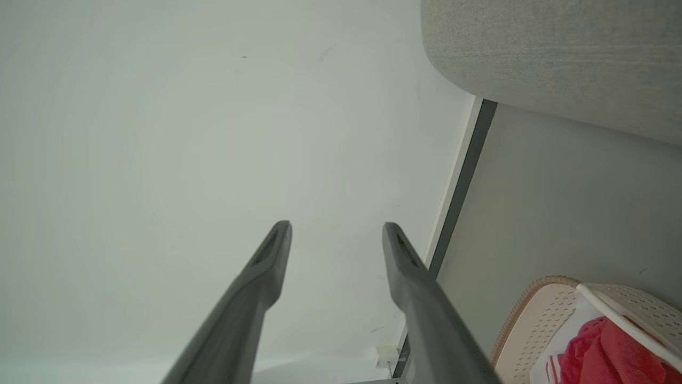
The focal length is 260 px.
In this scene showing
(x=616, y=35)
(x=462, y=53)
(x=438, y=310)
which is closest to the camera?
(x=438, y=310)

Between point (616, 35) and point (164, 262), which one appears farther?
point (164, 262)

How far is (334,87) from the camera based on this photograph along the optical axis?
58.3cm

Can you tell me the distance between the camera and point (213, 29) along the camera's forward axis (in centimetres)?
50.8

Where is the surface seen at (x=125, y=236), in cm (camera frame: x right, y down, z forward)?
(-56.9, 11.7, 65.7)

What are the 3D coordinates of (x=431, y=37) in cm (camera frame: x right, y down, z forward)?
(10.7, -18.3, 32.0)

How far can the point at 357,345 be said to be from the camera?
39.17 inches

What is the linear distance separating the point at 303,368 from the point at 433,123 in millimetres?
1045

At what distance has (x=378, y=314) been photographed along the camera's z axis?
92.7cm

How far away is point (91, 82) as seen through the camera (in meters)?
0.509

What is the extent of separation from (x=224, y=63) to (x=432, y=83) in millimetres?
449

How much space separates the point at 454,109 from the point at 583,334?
1.662ft

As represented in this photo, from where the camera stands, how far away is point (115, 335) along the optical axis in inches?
31.47

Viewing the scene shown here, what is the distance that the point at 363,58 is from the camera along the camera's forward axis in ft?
1.861

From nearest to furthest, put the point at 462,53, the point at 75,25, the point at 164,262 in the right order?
the point at 462,53, the point at 75,25, the point at 164,262

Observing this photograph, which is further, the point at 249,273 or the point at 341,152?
the point at 341,152

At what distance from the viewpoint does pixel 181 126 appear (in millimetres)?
572

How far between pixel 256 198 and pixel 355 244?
0.317 metres

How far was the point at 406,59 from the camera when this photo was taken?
1.902 feet

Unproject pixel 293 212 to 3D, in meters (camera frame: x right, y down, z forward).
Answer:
(-0.131, 0.056, 0.699)

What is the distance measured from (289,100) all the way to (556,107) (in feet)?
1.590

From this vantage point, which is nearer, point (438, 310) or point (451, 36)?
point (438, 310)

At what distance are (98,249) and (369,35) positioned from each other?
2.818 feet
